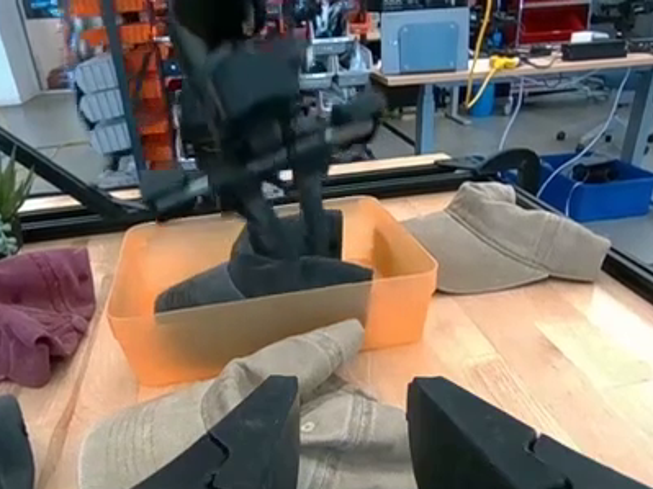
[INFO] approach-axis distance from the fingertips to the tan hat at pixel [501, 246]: 0.40 m
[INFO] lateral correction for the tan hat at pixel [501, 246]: right
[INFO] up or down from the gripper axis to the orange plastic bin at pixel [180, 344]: down
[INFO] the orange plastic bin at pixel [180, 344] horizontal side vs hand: left
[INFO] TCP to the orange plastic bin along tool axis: 0.26 m
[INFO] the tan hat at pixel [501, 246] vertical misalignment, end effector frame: 0.08 m down
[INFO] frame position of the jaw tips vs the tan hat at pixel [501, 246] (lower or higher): lower
